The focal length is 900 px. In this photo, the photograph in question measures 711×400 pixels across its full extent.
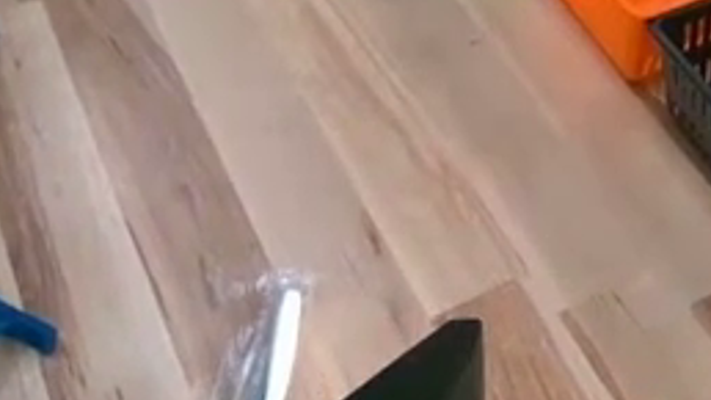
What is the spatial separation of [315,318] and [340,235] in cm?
3.9

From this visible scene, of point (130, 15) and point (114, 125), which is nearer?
point (114, 125)

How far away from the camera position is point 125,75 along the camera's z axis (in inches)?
17.36

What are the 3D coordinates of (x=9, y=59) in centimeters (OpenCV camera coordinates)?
(-15.5, -6.5, 45.4)

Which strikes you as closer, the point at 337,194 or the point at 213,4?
the point at 337,194

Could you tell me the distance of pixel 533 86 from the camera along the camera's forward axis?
0.409 meters

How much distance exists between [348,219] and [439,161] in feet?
0.156

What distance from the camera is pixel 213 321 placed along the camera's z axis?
1.174 ft

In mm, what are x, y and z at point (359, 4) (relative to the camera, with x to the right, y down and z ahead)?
(4, -98, 455)

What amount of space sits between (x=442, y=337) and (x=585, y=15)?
13.52 inches

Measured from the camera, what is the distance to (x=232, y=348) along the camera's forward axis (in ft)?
1.149

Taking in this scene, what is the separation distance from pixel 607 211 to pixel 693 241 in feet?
0.124

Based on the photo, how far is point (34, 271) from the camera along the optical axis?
0.382 m

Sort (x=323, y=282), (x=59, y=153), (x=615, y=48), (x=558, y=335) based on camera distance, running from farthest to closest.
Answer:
1. (x=59, y=153)
2. (x=615, y=48)
3. (x=323, y=282)
4. (x=558, y=335)

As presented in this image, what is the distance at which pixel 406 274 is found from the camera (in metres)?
0.359

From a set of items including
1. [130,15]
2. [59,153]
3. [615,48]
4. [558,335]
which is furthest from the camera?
[130,15]

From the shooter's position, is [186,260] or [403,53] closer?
[186,260]

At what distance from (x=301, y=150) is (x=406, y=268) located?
0.254 ft

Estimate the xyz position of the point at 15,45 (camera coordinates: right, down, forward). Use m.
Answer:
(-0.155, -0.073, 0.460)

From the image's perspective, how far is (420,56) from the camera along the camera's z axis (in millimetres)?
429

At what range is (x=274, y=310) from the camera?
0.356 meters

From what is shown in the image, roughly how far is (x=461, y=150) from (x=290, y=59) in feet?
0.322

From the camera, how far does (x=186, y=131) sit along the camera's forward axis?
417mm
